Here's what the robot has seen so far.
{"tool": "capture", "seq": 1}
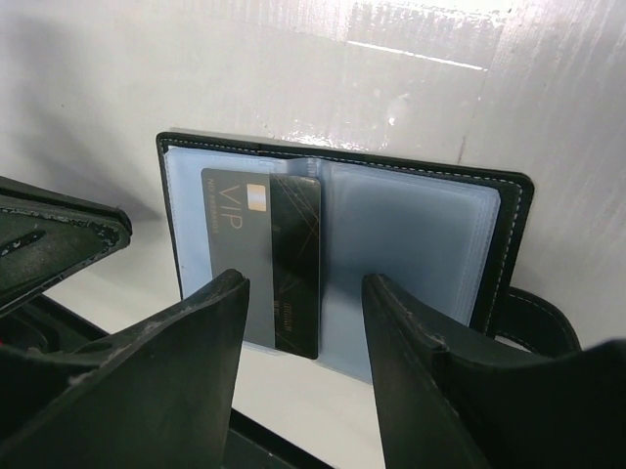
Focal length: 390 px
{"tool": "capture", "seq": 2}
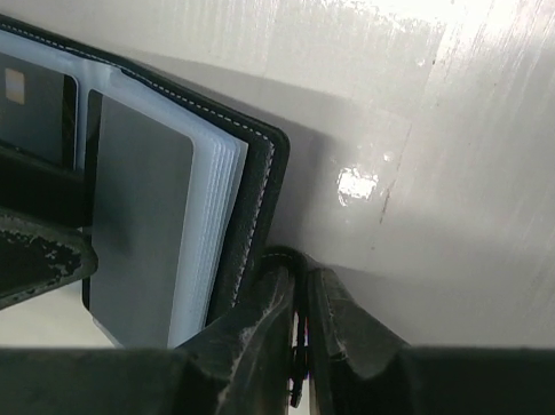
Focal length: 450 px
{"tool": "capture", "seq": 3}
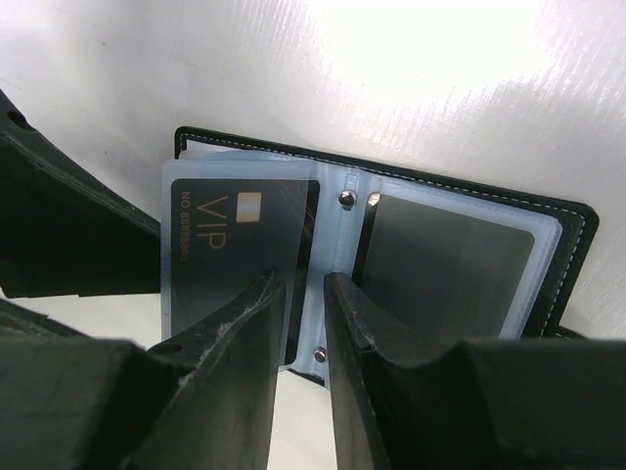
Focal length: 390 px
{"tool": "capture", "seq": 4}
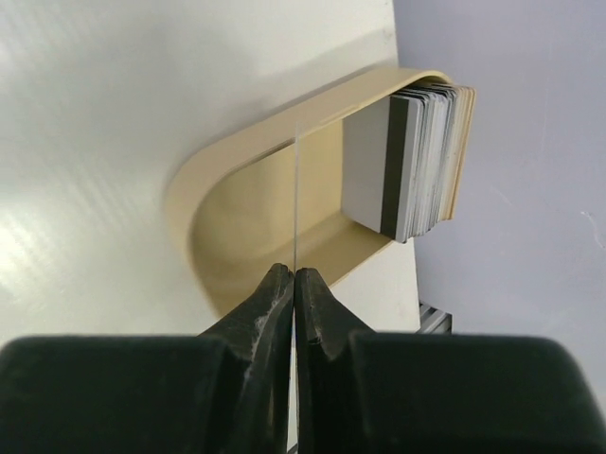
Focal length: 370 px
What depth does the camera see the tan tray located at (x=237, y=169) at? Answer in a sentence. The camera is separated from the tan tray located at (x=237, y=169) by 16.0 centimeters.
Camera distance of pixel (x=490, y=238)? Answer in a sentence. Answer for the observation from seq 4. Relative to the camera, pixel (x=490, y=238) sits at a depth of 34.8 centimeters.
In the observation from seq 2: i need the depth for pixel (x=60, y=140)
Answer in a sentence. The depth of pixel (x=60, y=140) is 16.3 centimeters.
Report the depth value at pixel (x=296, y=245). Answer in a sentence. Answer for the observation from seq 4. From where the picture was taken, pixel (x=296, y=245) is about 25.4 centimeters away.
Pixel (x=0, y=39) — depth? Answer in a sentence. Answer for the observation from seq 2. The estimated depth of pixel (x=0, y=39) from the camera is 16.3 centimeters.
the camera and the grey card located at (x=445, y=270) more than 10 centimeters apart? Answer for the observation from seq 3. yes
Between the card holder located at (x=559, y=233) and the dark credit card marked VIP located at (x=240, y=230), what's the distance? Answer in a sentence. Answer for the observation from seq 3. As the crow flies, the card holder located at (x=559, y=233) to the dark credit card marked VIP located at (x=240, y=230) is 10.3 centimeters.
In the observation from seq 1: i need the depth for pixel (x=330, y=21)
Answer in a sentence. From the lens, pixel (x=330, y=21) is about 13.4 centimeters away.
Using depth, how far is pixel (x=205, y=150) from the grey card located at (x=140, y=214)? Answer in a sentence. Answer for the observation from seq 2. Between pixel (x=205, y=150) and the grey card located at (x=140, y=214), the distance is 4.0 centimeters.
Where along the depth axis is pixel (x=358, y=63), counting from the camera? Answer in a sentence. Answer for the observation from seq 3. The estimated depth of pixel (x=358, y=63) from the camera is 13.3 centimeters.
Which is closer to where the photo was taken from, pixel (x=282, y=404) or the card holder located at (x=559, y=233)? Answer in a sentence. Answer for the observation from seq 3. Between pixel (x=282, y=404) and the card holder located at (x=559, y=233), the one more in the foreground is the card holder located at (x=559, y=233).
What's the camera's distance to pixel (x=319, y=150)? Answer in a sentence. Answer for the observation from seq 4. Pixel (x=319, y=150) appears at a camera distance of 23.8 centimeters.
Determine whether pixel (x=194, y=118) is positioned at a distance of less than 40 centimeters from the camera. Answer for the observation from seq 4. yes
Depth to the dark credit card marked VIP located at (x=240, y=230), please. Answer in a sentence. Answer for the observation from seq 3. The distance between the lens and the dark credit card marked VIP located at (x=240, y=230) is 13.3 centimeters.
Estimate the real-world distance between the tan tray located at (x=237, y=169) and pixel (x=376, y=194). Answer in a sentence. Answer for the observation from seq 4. Taking depth into account, the tan tray located at (x=237, y=169) and pixel (x=376, y=194) are 10.7 centimeters apart.
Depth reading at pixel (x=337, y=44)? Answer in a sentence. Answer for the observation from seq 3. The estimated depth of pixel (x=337, y=44) from the camera is 13.4 centimeters.
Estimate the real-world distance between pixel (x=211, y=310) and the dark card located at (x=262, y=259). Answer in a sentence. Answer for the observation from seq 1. Pixel (x=211, y=310) and the dark card located at (x=262, y=259) sit about 6.8 centimeters from each other.
